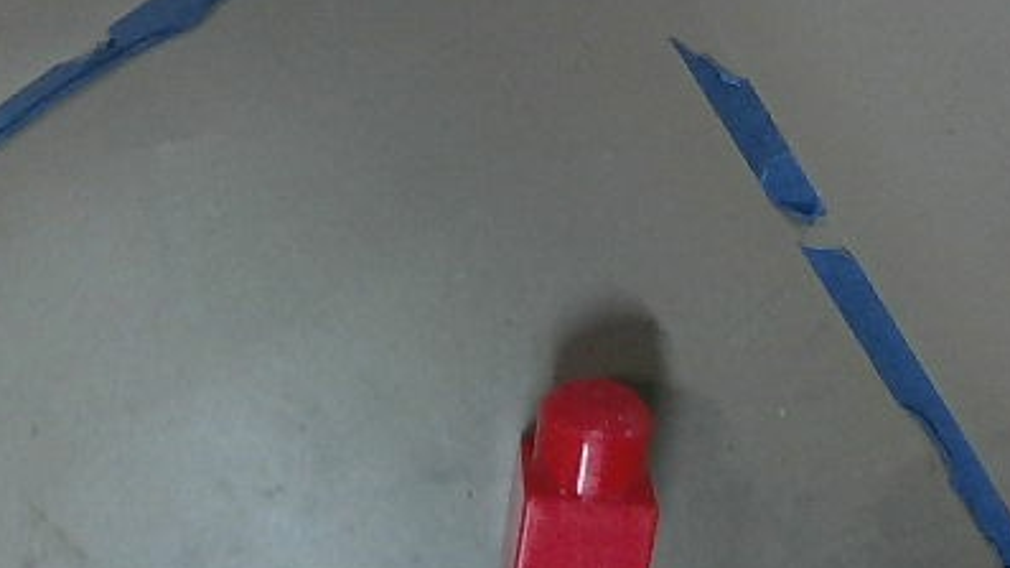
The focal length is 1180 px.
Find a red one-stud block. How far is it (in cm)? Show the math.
Position in the image: (583, 492)
Edges: (514, 506), (658, 518)
Size in the image = √((658 − 514)² + (518 − 506)²) = 144 px
Physical size ≈ 3.2 cm
Depth = focal length × physical size ÷ size in the image = 1180 × 3.2 ÷ 144 = 26.2 cm
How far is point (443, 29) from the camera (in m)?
0.251
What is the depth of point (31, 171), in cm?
25.0
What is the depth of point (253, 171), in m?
0.255
